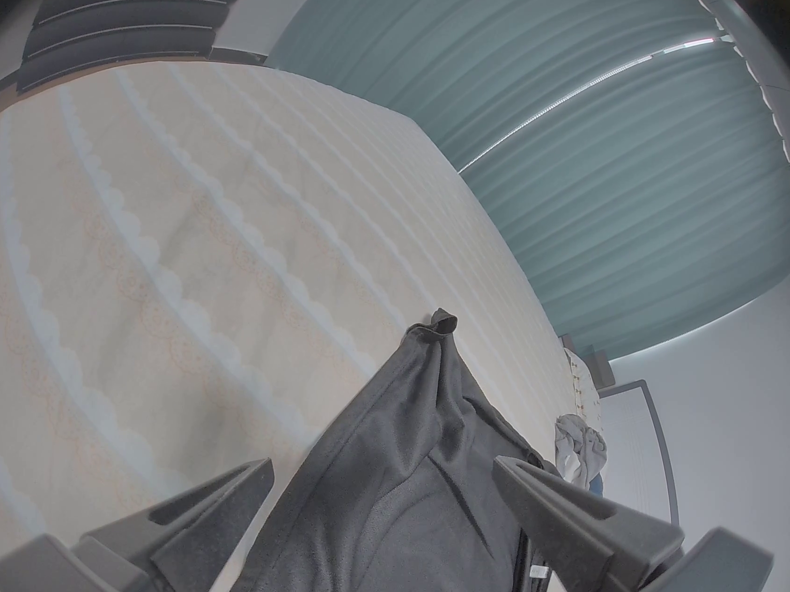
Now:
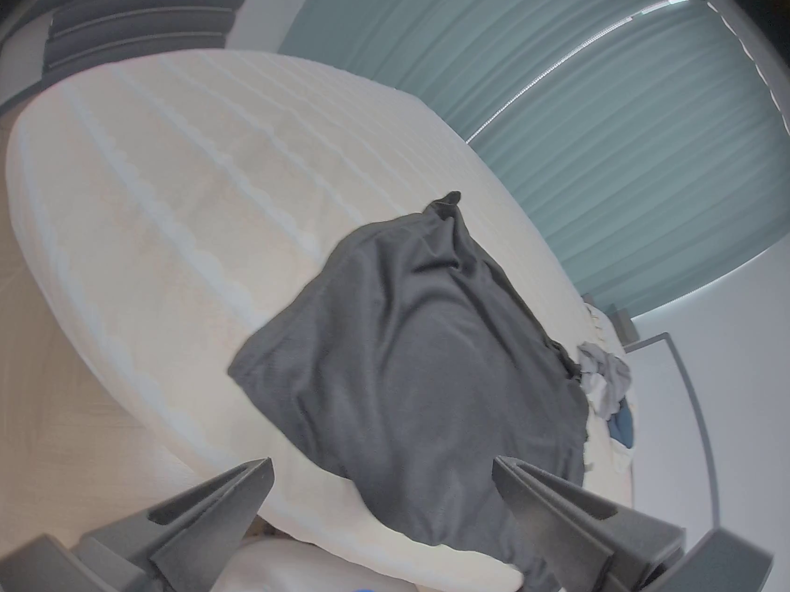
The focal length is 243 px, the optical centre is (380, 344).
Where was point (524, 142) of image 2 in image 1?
[521, 177]
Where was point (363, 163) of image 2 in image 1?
[318, 276]
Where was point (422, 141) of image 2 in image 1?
[413, 189]
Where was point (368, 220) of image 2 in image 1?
[313, 422]
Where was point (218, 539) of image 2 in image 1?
on the gripper
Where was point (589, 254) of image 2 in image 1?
[574, 297]
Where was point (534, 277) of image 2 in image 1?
[521, 361]
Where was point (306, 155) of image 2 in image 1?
[215, 298]
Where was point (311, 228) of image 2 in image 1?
hidden
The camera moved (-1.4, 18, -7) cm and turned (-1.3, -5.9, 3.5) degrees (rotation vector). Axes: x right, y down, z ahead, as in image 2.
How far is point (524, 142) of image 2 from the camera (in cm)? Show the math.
Match in image 1: (521, 177)
Lens distortion: too large to triangulate
Estimated depth: about 101.2 cm
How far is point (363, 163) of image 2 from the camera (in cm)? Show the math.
Match in image 1: (318, 276)
Lens distortion: too large to triangulate
Estimated depth: about 27.6 cm
